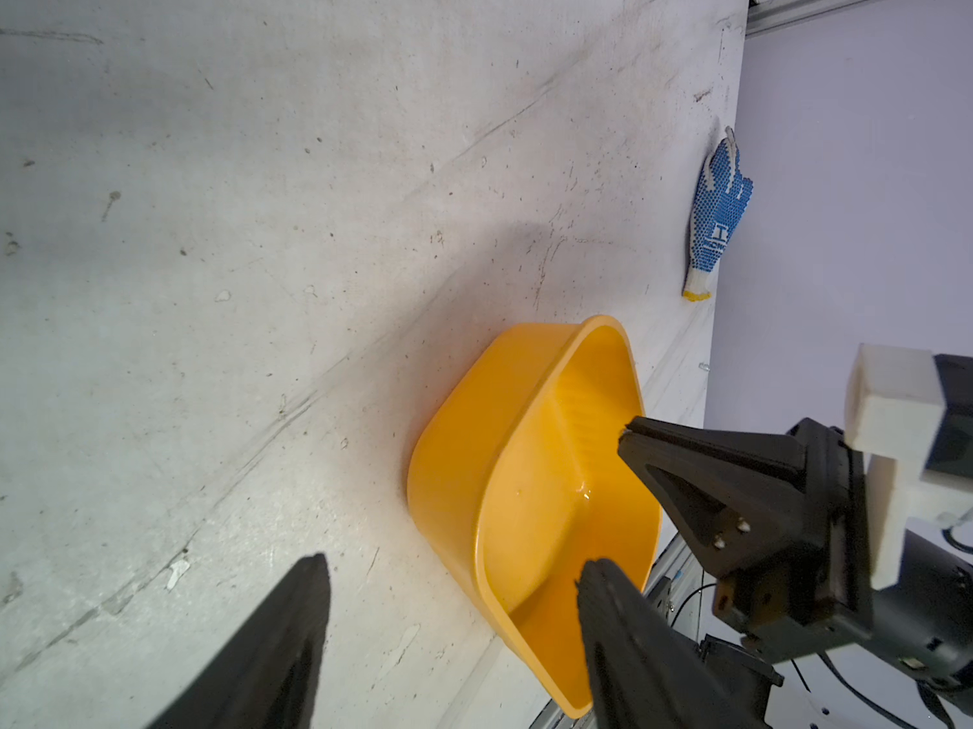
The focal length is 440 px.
Verify: TCP axis passes within 3 cm of the box at (456, 437).
No
Please report the distance between the lens and the box at (456, 437). Tell me briefly.
Seen from the camera, the box at (456, 437) lies at a depth of 21.4 cm.
